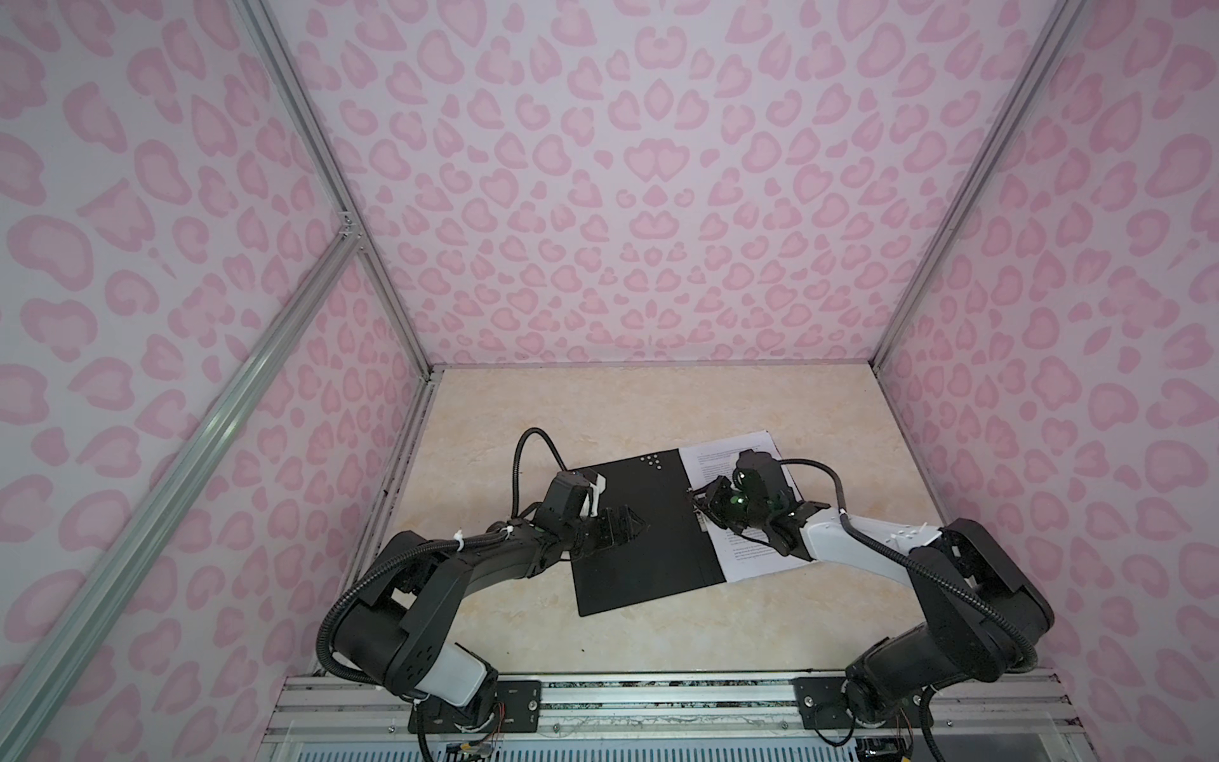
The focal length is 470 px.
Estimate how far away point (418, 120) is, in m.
0.833
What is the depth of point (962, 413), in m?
0.985
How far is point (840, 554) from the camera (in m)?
0.609
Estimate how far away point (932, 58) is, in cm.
77.1
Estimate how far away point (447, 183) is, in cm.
91.5
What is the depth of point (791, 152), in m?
0.880
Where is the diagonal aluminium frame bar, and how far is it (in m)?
(157, 496), 0.551 m
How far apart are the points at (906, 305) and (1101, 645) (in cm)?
71.9
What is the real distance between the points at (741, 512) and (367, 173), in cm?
91.8
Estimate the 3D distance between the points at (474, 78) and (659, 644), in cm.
100.3
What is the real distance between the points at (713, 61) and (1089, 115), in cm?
56.5
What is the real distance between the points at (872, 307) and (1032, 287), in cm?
34.7
